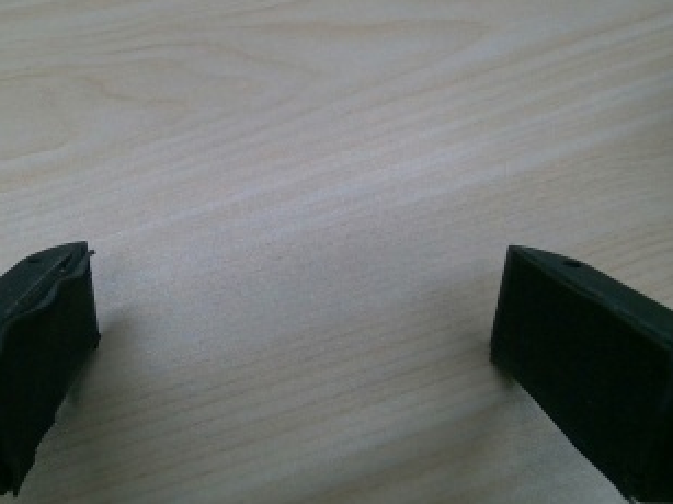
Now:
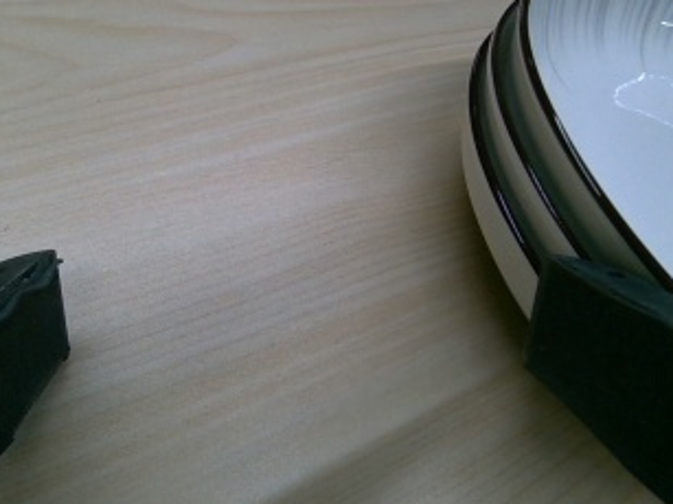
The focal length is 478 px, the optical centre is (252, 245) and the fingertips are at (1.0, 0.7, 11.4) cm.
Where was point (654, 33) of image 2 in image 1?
out of view
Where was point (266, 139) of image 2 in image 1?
[539, 146]
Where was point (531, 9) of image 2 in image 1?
out of view
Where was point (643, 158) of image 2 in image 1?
out of view
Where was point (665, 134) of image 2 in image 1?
out of view
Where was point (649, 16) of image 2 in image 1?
out of view
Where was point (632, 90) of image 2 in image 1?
out of view
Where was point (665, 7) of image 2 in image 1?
out of view
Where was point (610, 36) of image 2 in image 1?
out of view
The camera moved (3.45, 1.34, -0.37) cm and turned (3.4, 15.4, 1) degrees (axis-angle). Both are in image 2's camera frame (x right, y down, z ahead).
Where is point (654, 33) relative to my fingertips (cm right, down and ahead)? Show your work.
Same point in image 1: out of view, so can't triangulate
Depth by eye ≈ 16.6 cm
Right of the camera ≈ 14.1 cm
Down from the camera ≈ -7.5 cm
Offset = (right, down, depth) − fingertips = (14.1, -7.5, 16.6) − (1.0, 0.7, 11.4) = (13.1, -8.2, 5.2) cm
Is that point where the fingertips would close? no
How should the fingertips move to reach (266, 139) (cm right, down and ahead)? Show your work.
Same point in image 1: (539, 146)
Lens distortion: small
With the camera's turn undone = (539, 146) rotated by (-3.4, -15.4, -1) degrees = (382, 181)
Disparity in x = 382 − 266 = 116 px
Pixels from centre = 382 − 252 = 130 px
Depth = (focal length × move right − pixels from centre × move ahead) ÷ disparity = (478 × 3.45 − 130 × (-0.37)) ÷ 116 = (1649.1 − (-48.1)) ÷ 116 = 1697.2 ÷ 116 = 14.6 cm
Right of the camera = (x − centre x) × depth ÷ focal length = (266 − 252) × 14.6 ÷ 478 = 0.4 cm
Down from the camera = (y − centre y) × depth ÷ focal length = (139 − 245) × 14.6 ÷ 478 = -3.2 cm
Offset = (right, down, depth) − fingertips = (0.4, -3.2, 14.6) − (1.0, 0.7, 11.4) = (-0.6, -3.9, 3.2) cm
Is that point where the fingertips would close? no
